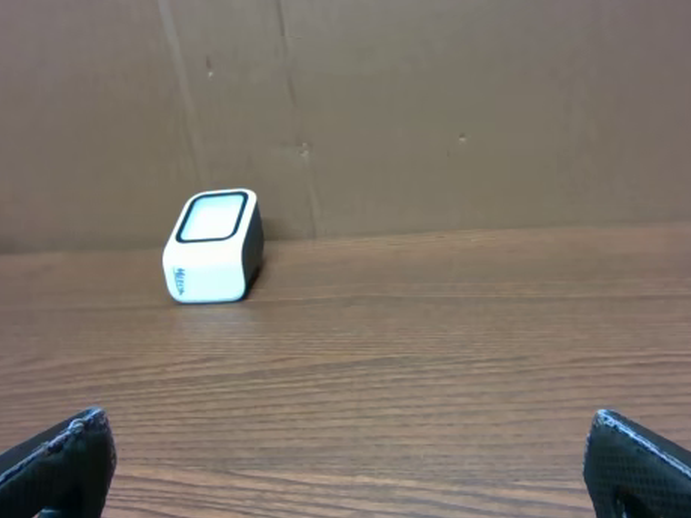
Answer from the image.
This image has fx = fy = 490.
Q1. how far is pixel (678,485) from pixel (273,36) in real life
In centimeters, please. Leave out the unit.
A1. 58.4

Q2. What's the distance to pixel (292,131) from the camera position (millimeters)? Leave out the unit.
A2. 605

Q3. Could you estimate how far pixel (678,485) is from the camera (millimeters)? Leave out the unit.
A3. 68

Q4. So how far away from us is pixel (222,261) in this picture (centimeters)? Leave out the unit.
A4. 50.7

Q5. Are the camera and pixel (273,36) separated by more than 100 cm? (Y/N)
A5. N

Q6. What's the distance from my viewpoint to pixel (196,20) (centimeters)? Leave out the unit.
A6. 56.8

